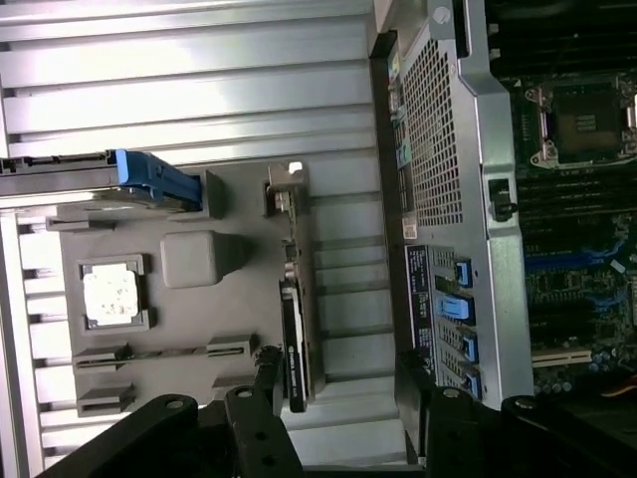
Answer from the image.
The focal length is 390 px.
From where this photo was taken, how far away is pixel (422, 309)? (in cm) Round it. I'd say 33 cm.
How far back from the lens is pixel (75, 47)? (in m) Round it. 0.34 m.
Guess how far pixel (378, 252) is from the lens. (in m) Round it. Somewhere near 0.35 m.
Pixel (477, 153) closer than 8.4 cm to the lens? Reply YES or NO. NO.
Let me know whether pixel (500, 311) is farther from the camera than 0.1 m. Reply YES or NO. YES.
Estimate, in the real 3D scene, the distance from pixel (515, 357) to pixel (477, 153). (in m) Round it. Roughly 0.10 m in a straight line.
